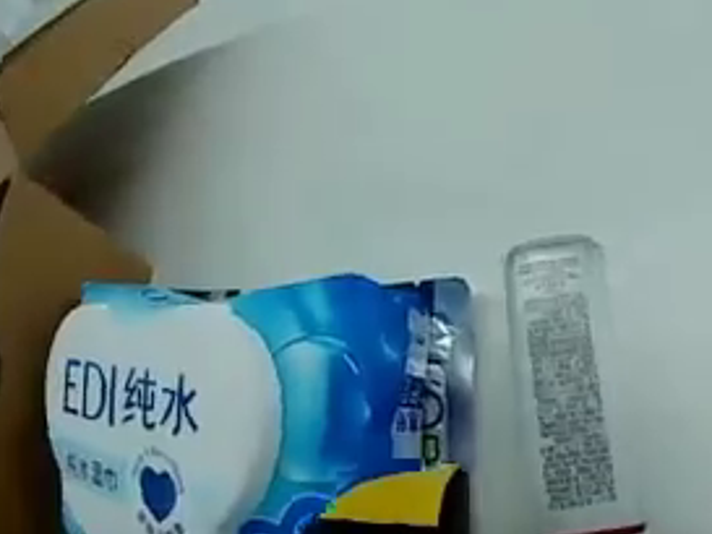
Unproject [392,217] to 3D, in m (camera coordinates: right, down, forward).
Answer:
(0.017, -0.022, 0.251)

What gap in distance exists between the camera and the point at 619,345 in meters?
0.188

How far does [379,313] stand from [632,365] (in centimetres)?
9.6

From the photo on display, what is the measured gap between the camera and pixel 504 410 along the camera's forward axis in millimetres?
196

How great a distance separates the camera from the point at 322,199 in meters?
0.271

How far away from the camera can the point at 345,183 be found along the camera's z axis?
27.0 cm

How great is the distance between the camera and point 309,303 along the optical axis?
0.178 m

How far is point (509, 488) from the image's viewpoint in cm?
18.3

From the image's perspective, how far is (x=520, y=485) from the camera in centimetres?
18.2

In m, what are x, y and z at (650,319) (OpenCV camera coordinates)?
(0.110, 0.021, 0.187)

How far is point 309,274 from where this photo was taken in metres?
0.255

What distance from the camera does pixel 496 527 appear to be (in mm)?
180

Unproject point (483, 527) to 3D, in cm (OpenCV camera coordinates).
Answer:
(3.9, 9.5, 18.2)
